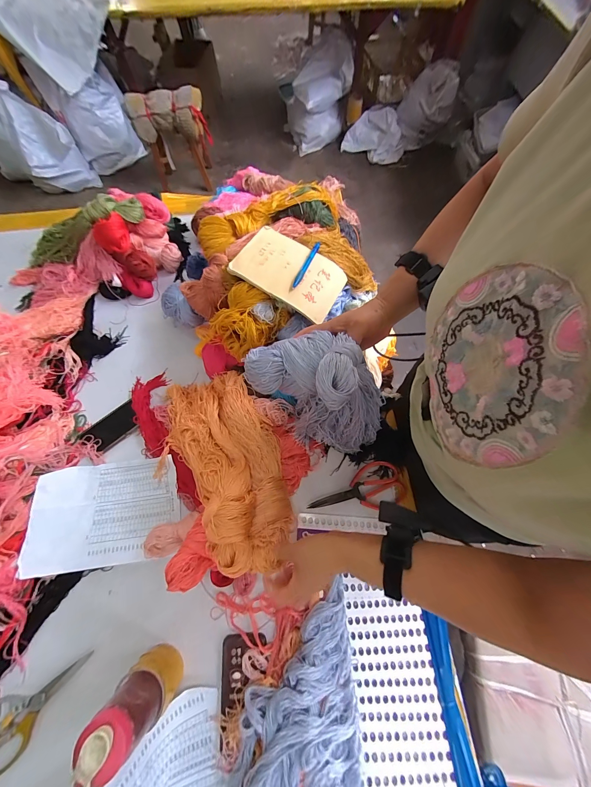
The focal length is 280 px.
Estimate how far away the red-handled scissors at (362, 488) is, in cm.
60.1
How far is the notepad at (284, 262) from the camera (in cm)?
55.4
